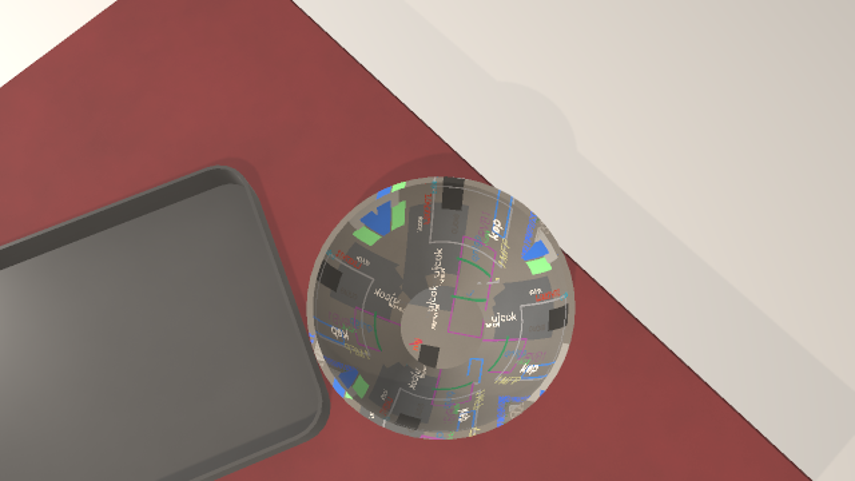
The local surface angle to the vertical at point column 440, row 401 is 34 degrees.
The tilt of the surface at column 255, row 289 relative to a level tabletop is 0 degrees.
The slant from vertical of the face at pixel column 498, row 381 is 33 degrees.
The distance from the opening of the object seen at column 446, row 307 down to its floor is 7 cm.
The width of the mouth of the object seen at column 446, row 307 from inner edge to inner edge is 13 cm.
